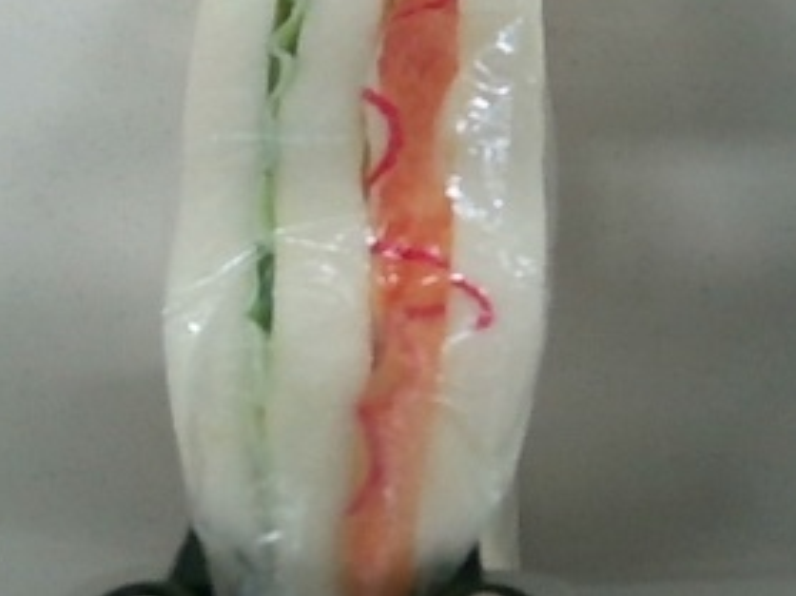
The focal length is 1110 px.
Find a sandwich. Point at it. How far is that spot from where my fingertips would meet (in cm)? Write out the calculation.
Where the fingertips would meet: at (347, 520), depth ≈ 16.3 cm
Sandwich: at (360, 295), depth ≈ 12.6 cm
Ahead = object depth - fingertip depth = 12.6 - 16.3 = -3.7 cm
Right of the fingertips ≈ 0.4 cm
Down from the fingertips ≈ -3.8 cm
Distance = sqrt(ahead^2 + right^2 + down^2) = sqrt((-3.7)^2 + 0.4^2 + (-3.8)^2) = 5.3 cm
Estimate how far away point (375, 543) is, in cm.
12.0
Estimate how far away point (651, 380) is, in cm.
21.2
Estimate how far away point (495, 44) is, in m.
0.141
